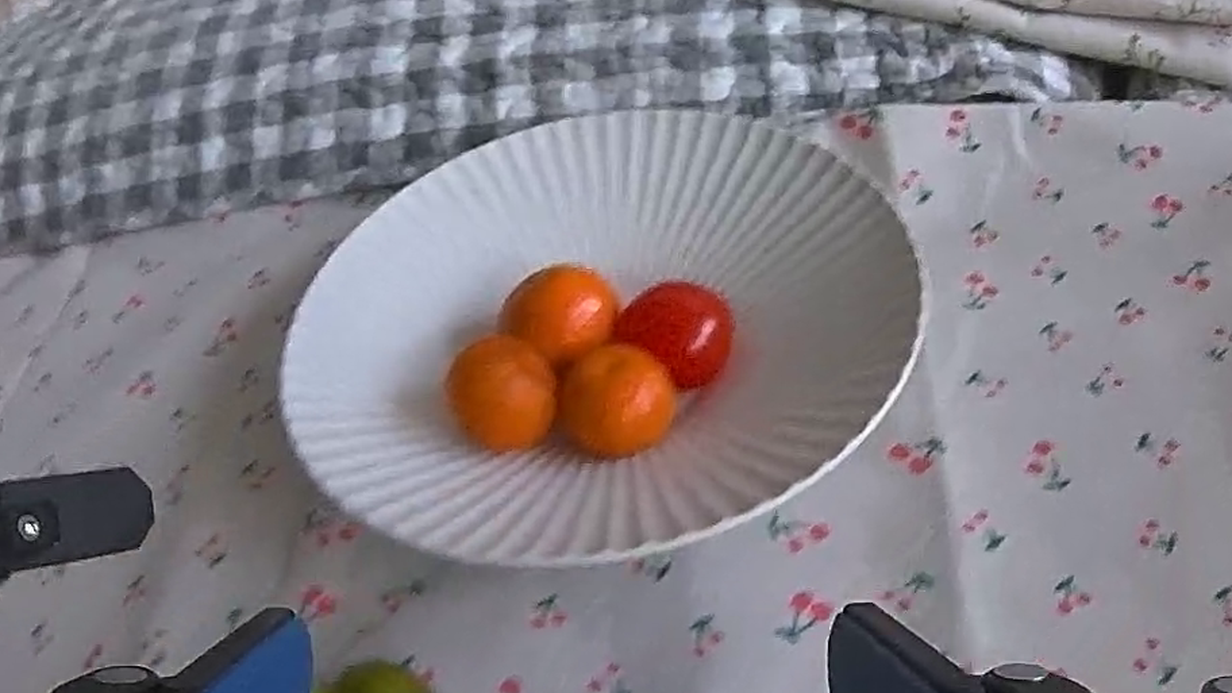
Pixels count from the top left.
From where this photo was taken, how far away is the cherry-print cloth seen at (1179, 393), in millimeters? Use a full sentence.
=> From where the picture was taken, the cherry-print cloth seen at (1179, 393) is about 288 millimeters away.
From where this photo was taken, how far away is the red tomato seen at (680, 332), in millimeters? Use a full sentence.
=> From where the picture was taken, the red tomato seen at (680, 332) is about 321 millimeters away.
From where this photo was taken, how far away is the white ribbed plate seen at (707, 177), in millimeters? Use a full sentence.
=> From where the picture was taken, the white ribbed plate seen at (707, 177) is about 380 millimeters away.
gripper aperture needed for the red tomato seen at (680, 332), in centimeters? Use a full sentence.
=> A gripper closing on the red tomato seen at (680, 332) needs an opening of about 3.7 centimeters.
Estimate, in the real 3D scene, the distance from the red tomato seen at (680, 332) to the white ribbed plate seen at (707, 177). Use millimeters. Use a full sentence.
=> Measured point to point, the red tomato seen at (680, 332) and the white ribbed plate seen at (707, 177) are 88 millimeters apart.
